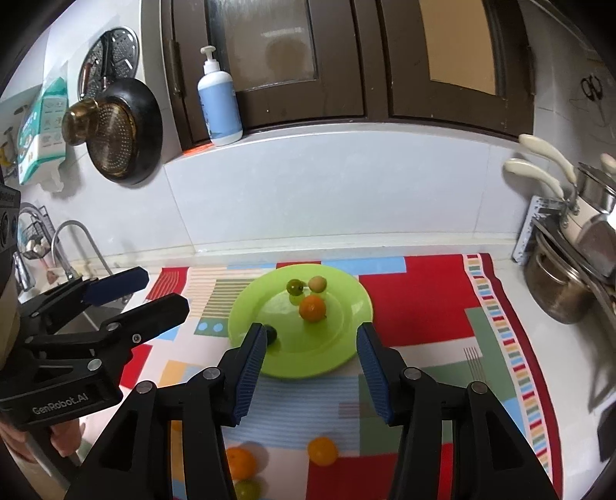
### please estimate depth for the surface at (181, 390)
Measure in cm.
6 cm.

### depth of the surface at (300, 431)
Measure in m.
0.22 m.

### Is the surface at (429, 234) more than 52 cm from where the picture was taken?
No.

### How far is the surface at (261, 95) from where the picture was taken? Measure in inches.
13 in.

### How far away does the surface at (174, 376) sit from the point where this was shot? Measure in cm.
29 cm.

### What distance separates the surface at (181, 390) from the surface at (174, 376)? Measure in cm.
31 cm.

